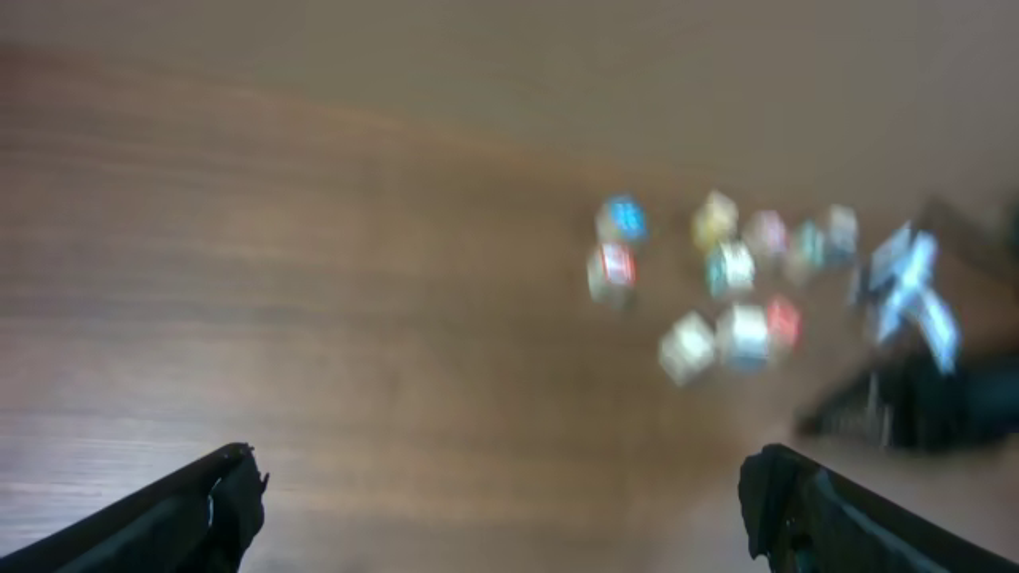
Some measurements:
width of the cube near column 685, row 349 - 4.9 cm
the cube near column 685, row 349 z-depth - 40.9 cm
